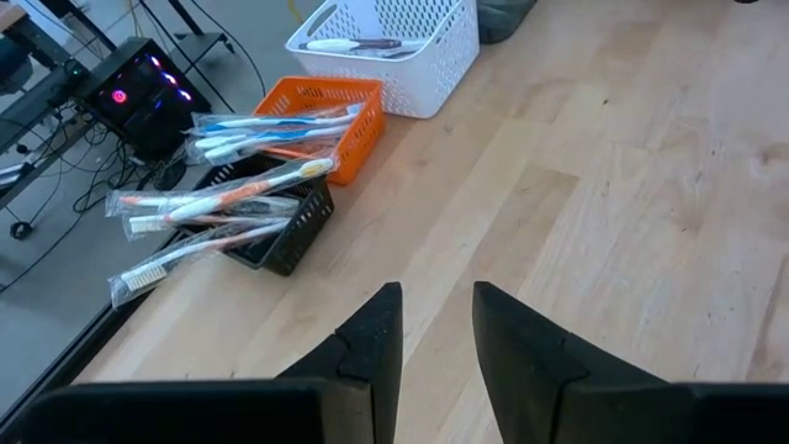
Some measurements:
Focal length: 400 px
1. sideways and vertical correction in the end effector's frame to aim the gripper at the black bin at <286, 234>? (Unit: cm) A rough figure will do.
11cm left; 7cm down
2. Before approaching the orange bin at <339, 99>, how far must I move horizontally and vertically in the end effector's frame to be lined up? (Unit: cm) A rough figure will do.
8cm left; 4cm up
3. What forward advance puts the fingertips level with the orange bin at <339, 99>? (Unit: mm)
393mm
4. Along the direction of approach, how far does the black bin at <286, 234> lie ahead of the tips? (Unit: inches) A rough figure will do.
9in
